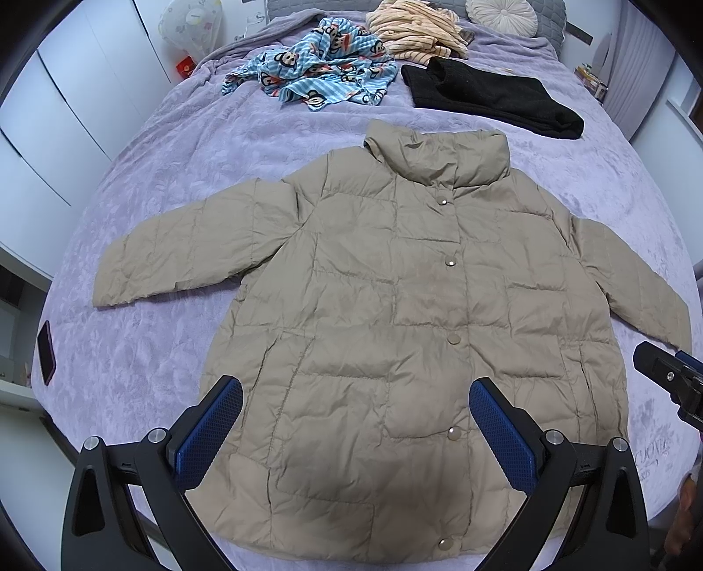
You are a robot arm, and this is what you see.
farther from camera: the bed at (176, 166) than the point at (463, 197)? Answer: yes
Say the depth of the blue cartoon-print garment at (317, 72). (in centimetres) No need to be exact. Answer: 50 centimetres
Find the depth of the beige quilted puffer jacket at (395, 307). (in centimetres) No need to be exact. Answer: 30 centimetres
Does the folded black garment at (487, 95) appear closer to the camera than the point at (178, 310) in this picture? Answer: no
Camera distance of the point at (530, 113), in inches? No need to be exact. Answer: 18 inches
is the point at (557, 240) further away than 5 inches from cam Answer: yes
